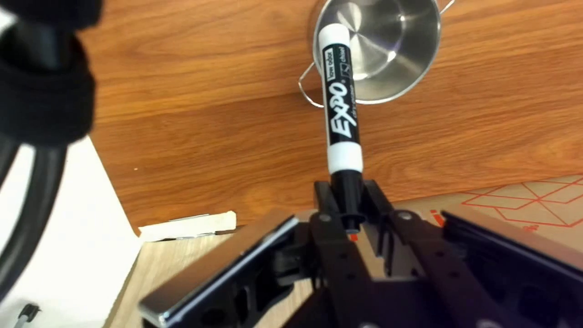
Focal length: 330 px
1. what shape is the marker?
It's a long, thin cylinder.
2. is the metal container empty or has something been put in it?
It looks empty.
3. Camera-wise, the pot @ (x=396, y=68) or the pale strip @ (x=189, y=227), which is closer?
The pot
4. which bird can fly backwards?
Hummingbirds can fly backwards.
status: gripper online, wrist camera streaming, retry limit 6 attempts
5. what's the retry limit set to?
6 attempts
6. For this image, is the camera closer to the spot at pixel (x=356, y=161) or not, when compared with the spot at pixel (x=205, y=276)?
No
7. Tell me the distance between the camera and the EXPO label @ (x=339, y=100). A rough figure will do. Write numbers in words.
Eighteen centimetres
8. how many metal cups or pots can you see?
just one
